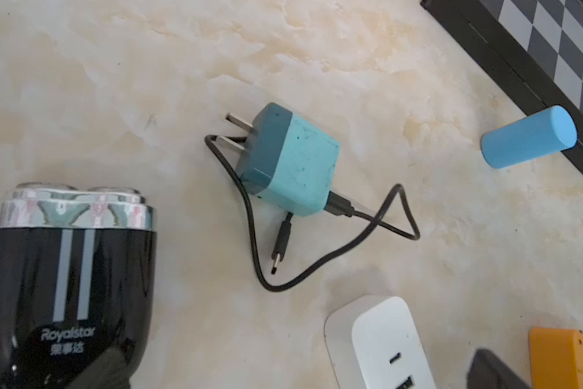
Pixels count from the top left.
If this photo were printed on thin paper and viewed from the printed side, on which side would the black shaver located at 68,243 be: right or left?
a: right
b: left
b
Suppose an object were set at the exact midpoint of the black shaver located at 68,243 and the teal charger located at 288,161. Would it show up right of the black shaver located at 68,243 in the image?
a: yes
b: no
a
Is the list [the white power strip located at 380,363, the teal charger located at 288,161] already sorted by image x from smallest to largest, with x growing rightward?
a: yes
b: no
b
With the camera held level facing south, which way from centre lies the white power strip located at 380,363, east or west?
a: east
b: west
b
